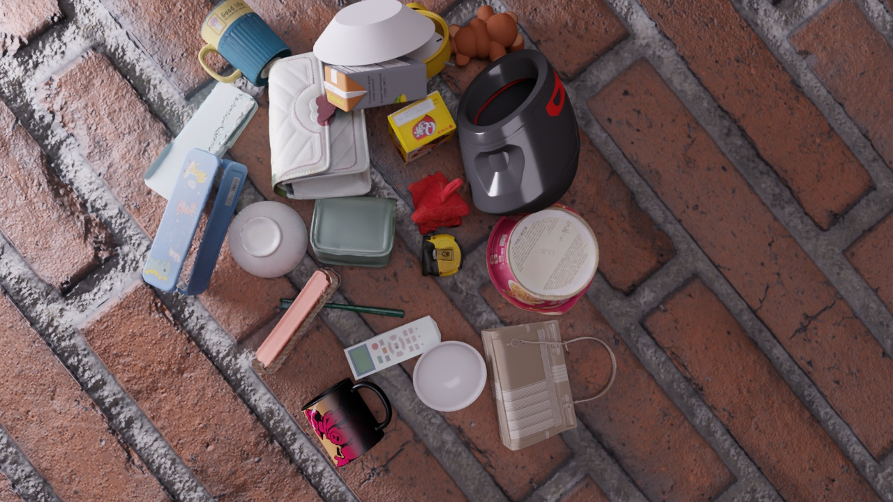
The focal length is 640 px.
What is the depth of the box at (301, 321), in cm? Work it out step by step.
Endpoints: (333, 271), (257, 373)
Physical span ~ 18.9 cm
Span in pixels = sqrt((333 - 257)**2 + (373 - 271)**2) = 127 px
Depth = focal length * physical span / span in pixels = 640 * 18.9 / 127 = 95.2 cm
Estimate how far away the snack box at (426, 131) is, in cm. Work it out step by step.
Endpoints: (394, 142), (450, 113)
Physical span ~ 9.5 cm
Span in pixels = sqrt((450 - 394)**2 + (142 - 113)**2) = 63 px
Depth = focal length * physical span / span in pixels = 640 * 9.5 / 63 = 96.5 cm
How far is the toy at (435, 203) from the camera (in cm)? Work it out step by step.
Endpoints: (411, 217), (467, 202)
Physical span ~ 8.5 cm
Span in pixels = sqrt((467 - 411)**2 + (217 - 202)**2) = 58 px
Depth = focal length * physical span / span in pixels = 640 * 8.5 / 58 = 93.8 cm
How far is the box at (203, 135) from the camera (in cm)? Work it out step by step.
Endpoints: (243, 91), (159, 195)
Physical span ~ 20.1 cm
Span in pixels = sqrt((243 - 159)**2 + (195 - 91)**2) = 134 px
Depth = focal length * physical span / span in pixels = 640 * 20.1 / 134 = 96.0 cm
